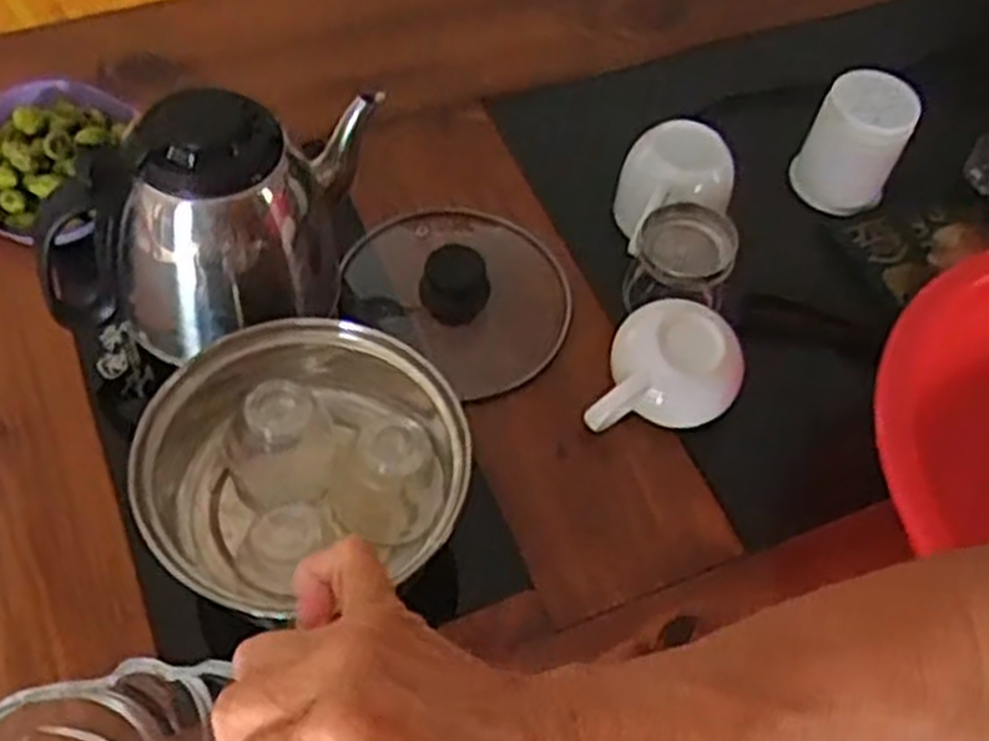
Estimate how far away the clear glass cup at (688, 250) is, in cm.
63.8
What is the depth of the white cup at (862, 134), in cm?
71.5
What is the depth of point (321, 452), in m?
0.491
